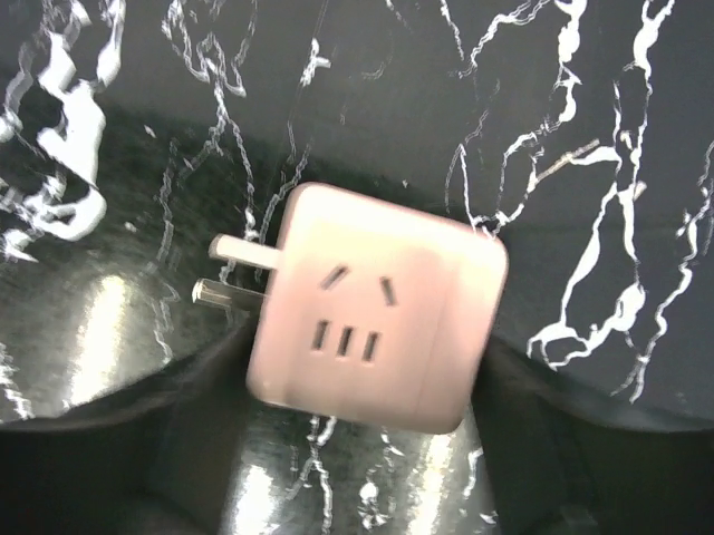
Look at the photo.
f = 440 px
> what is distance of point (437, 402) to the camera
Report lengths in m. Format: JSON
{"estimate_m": 0.115}
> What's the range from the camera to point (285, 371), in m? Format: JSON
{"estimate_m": 0.110}
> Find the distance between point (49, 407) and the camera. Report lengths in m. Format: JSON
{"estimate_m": 0.149}
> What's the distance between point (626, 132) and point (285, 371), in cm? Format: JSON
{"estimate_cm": 16.6}
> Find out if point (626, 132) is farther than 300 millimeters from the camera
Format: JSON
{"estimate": false}
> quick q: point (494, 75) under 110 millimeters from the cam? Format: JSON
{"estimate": false}
